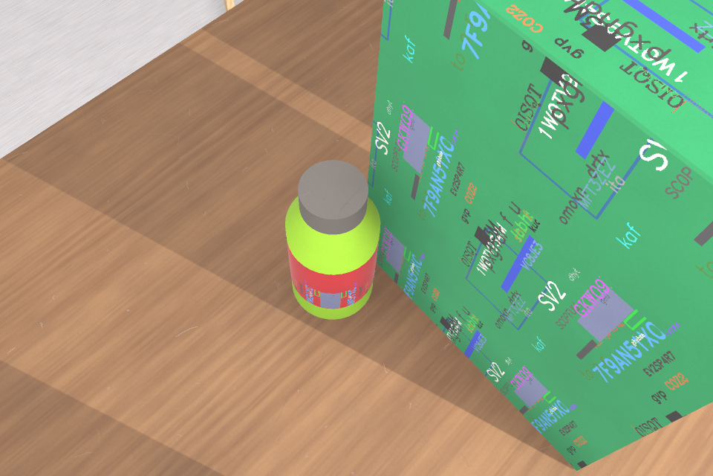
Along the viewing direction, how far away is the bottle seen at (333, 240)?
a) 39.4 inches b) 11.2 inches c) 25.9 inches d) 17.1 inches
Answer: b) 11.2 inches
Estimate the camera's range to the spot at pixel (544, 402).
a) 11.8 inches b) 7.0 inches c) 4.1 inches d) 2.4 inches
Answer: a) 11.8 inches
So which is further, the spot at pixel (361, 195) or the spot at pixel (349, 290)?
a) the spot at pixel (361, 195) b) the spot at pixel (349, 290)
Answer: b) the spot at pixel (349, 290)
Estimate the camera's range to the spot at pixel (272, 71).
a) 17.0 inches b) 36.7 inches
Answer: a) 17.0 inches
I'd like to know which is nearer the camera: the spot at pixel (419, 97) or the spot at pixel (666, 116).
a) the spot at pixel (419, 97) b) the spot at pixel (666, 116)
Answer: b) the spot at pixel (666, 116)
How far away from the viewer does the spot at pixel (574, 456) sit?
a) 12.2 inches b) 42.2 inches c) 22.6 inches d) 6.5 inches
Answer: a) 12.2 inches
